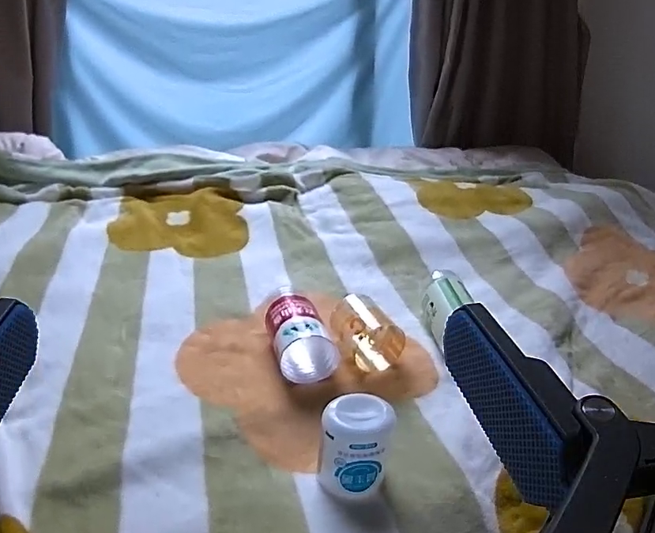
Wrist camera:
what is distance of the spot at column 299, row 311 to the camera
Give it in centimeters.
55.2
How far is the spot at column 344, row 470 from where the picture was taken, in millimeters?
374
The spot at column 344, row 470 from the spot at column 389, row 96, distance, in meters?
1.265
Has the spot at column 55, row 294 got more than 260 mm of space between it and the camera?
yes
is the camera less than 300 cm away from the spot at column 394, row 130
yes
